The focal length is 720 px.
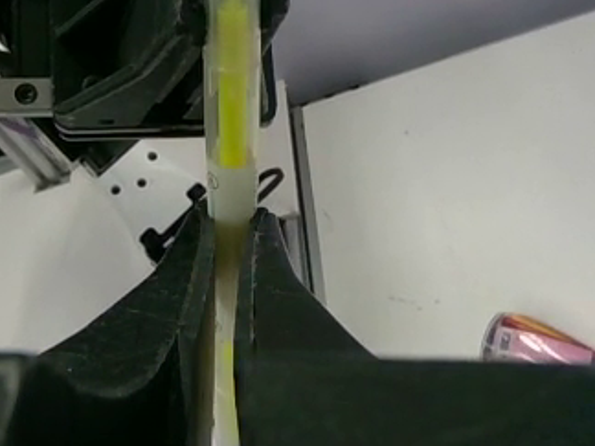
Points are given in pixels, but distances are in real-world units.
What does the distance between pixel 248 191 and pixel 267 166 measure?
58.9 cm

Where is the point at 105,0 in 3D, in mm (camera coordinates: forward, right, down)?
(162, -45, -52)

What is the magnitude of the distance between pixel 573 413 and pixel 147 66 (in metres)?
0.123

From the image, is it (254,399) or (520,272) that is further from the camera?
(520,272)

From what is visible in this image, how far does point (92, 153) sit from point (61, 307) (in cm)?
43.1

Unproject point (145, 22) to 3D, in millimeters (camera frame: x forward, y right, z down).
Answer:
(151, -33, -43)

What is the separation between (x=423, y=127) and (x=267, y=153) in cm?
15.8

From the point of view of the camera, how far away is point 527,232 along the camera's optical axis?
0.585 meters

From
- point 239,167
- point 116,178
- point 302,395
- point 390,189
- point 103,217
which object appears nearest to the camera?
point 302,395

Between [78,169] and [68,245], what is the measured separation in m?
0.113

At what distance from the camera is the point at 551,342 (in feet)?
1.579

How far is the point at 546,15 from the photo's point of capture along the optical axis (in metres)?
0.753

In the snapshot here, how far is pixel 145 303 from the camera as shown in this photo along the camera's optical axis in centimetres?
9.5

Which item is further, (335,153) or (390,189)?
(335,153)

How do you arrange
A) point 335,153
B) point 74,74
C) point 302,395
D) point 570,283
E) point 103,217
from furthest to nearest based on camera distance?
point 103,217 → point 335,153 → point 570,283 → point 74,74 → point 302,395

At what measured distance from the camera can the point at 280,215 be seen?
0.680 meters

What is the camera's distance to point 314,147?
72.5 cm

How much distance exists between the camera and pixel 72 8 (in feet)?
0.583

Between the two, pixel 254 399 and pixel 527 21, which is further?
pixel 527 21

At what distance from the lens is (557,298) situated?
546 millimetres

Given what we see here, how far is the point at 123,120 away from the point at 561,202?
491mm

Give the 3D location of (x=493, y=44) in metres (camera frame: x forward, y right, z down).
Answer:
(0.725, 0.198, -0.181)

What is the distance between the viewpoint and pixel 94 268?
0.727 metres
